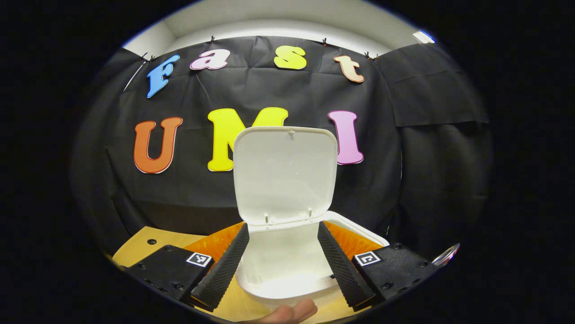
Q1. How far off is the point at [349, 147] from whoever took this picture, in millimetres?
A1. Around 620 mm.

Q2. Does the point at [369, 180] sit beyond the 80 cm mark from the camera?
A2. No

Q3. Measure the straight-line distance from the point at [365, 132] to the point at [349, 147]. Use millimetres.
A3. Best guess: 133 mm.

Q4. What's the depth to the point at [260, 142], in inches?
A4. Roughly 8.4 in from the viewpoint.

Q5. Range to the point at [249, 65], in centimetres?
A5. Its depth is about 57.4 cm.

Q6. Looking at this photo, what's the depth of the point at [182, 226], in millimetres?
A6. About 453 mm from the camera.

